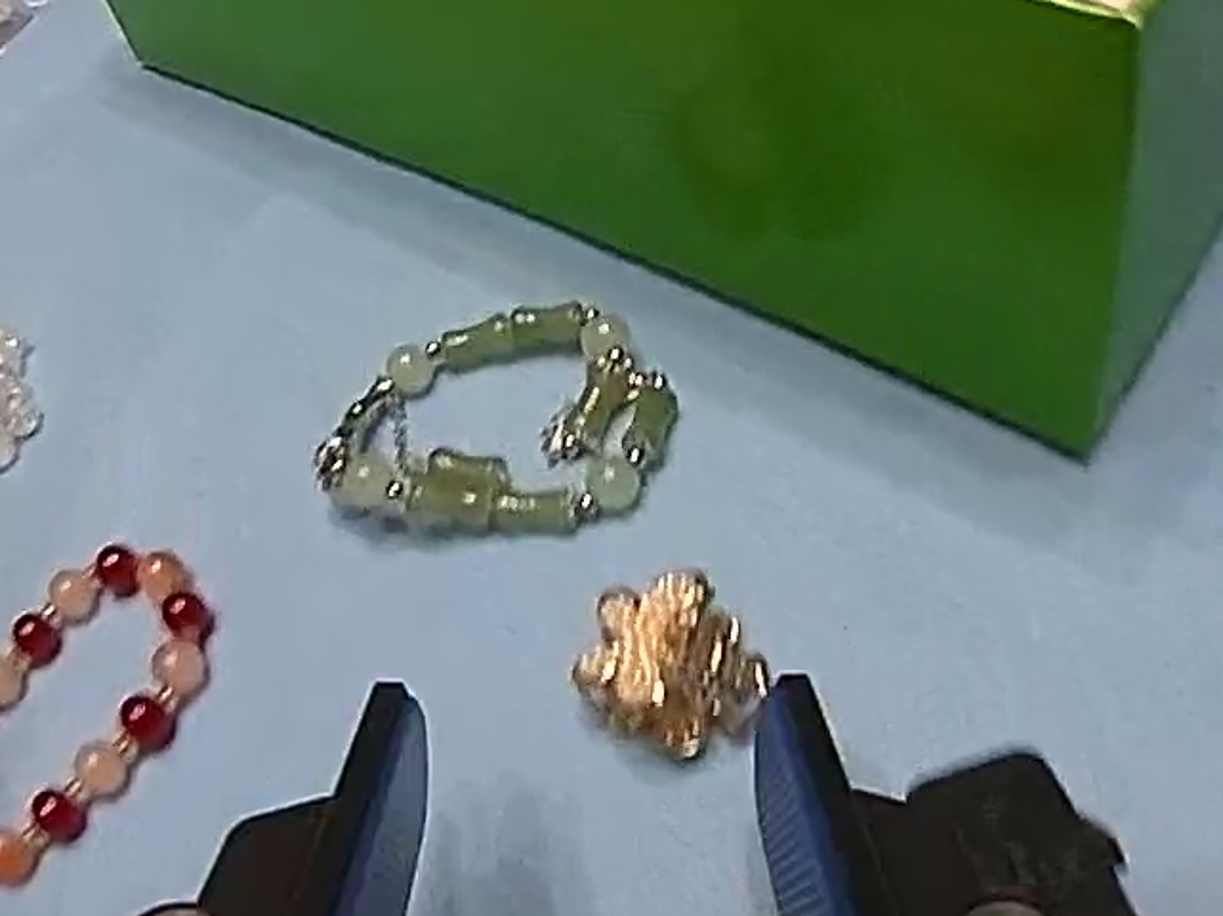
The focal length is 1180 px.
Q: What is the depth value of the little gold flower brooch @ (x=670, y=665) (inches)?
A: From the viewpoint of this photo, the little gold flower brooch @ (x=670, y=665) is 5.5 inches away.
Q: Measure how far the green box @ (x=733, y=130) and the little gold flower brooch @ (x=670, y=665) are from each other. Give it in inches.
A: Taking depth into account, the green box @ (x=733, y=130) and the little gold flower brooch @ (x=670, y=665) are 2.9 inches apart.
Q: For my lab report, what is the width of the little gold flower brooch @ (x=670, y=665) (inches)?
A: Side to side, the width of the little gold flower brooch @ (x=670, y=665) is about 0.8 inches.
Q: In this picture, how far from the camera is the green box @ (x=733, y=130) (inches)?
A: In camera coordinates, the green box @ (x=733, y=130) has a depth of 6.3 inches.
